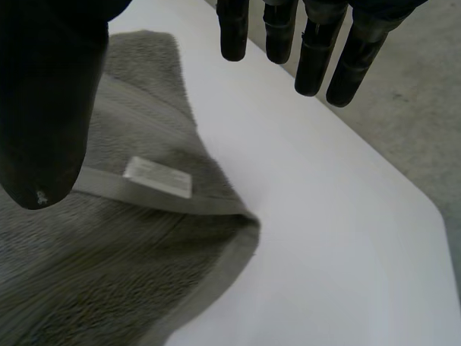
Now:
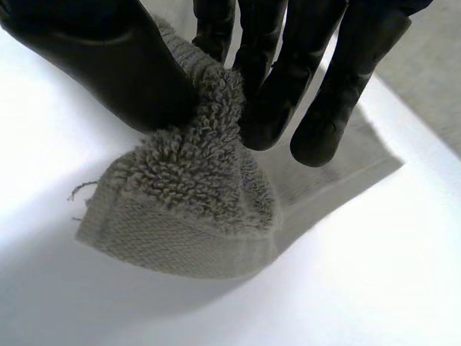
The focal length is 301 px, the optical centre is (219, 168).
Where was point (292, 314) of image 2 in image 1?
[226, 304]
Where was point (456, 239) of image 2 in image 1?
[365, 219]
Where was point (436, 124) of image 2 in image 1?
[351, 119]
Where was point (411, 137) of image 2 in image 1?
[329, 135]
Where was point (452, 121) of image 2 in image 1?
[362, 116]
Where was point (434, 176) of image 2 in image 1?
[349, 167]
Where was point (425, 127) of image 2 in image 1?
[343, 123]
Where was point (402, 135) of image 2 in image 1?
[321, 135]
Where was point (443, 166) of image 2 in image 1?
[357, 156]
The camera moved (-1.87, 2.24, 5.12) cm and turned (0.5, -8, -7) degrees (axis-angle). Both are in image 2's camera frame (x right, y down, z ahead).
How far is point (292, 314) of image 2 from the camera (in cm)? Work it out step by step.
Match in image 1: (226, 304)
Lens distortion: small
Without the rotation = (226, 304) rotated by (-0.5, 8, 7) degrees = (251, 311)
Shift in x = 251 - 292 = -41 px
Pixels from centre = 251 - 219 = 32 px
Depth = (focal length × move right - pixels from centre × move ahead) / shift = (301 × (-1.87) - 32 × 5.12) / (-41) = (-562.87 - 163.84) / (-41) = -726.71 / (-41) = 17.7 cm
